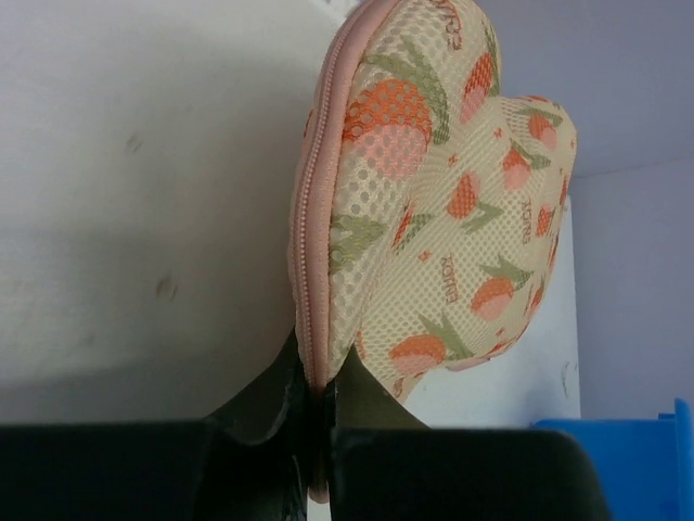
<question>what is distance of the spot at pixel x=635, y=117 to the camera
Give it in inches.</question>
<answer>17.6in</answer>
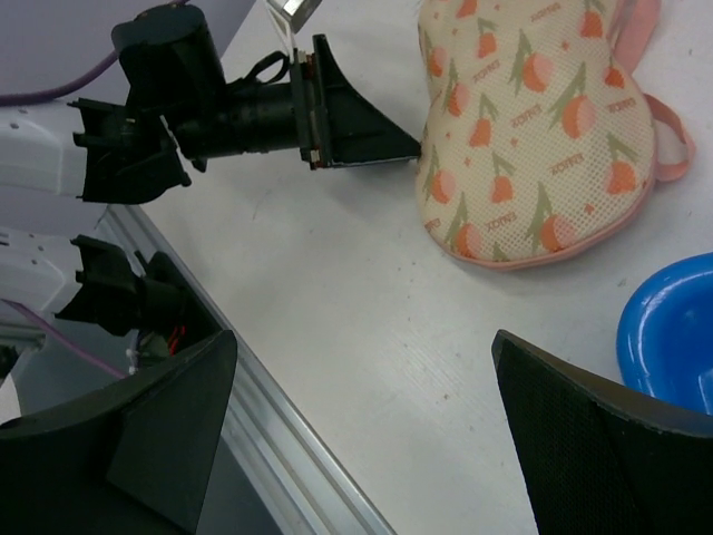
<question>what is distance of the spot at pixel x=449, y=154 to the camera
Give it in inches.</question>
<answer>14.0in</answer>
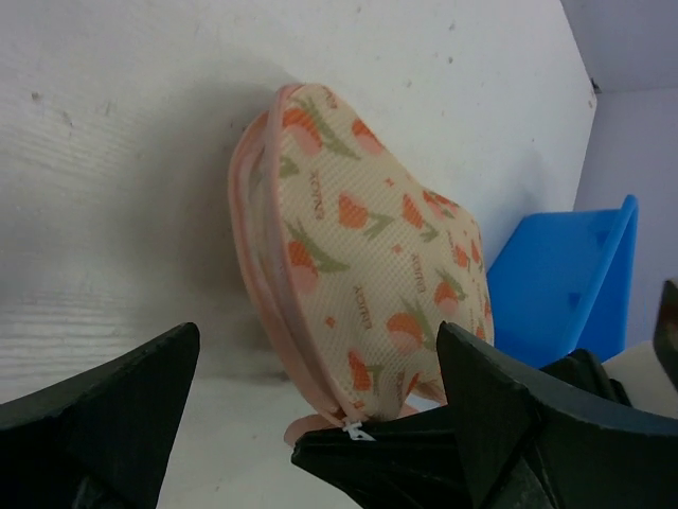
<question>what is distance of the spot at pixel x=161, y=258 to the camera
Give it in inches.</question>
<answer>8.0in</answer>
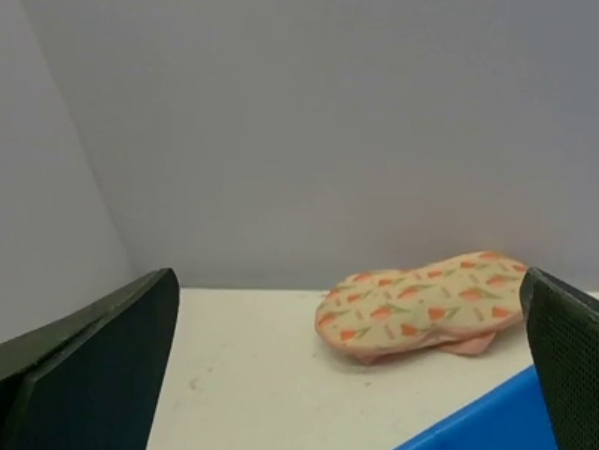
<question>what is distance of the spot at pixel x=30, y=346 to the camera
Give it in inches.</question>
<answer>3.8in</answer>
